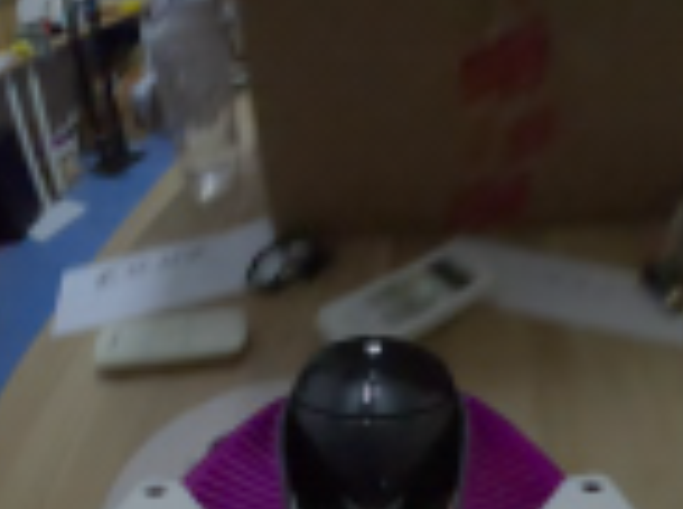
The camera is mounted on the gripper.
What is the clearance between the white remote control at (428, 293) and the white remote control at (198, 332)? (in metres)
0.056
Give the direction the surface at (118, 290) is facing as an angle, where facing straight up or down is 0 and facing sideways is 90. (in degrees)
0
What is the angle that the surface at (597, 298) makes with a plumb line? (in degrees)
89
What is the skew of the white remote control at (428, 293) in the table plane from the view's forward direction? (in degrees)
64
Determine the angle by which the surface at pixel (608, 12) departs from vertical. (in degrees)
0
